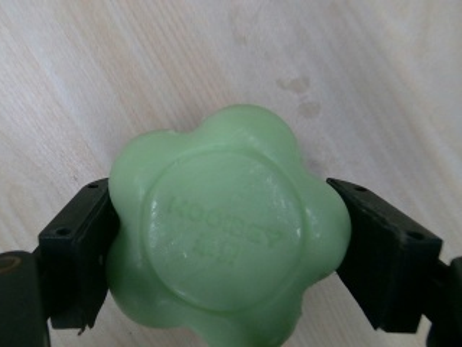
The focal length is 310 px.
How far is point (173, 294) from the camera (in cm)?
7.2
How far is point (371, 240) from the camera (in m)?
0.07
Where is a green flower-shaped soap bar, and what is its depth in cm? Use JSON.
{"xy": [234, 234], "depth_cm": 7.0}
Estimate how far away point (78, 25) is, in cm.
11.5
